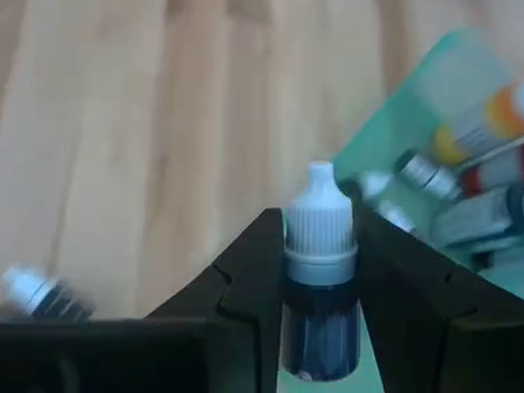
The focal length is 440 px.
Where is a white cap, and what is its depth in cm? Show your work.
Location: (321, 242)
Opposite edges: (320, 163), (320, 284)
Apparent size = 284 − 163 = 121 px
Actual size ≈ 2.7 cm
Depth = focal length × actual size / apparent size = 440 × 2.7 / 121 = 9.8 cm
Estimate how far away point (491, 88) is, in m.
0.321
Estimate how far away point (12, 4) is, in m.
0.288
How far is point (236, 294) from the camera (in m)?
0.065
